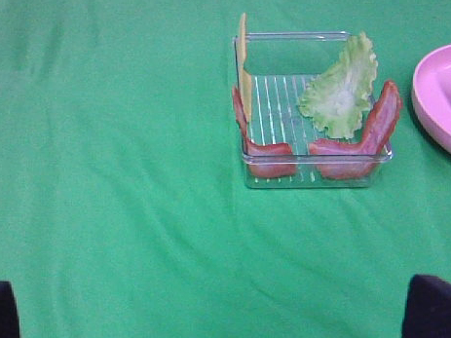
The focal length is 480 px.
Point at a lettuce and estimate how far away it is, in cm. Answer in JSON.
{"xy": [336, 98], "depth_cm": 52.4}
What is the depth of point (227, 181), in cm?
46.6
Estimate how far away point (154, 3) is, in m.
0.671
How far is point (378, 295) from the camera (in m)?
0.391
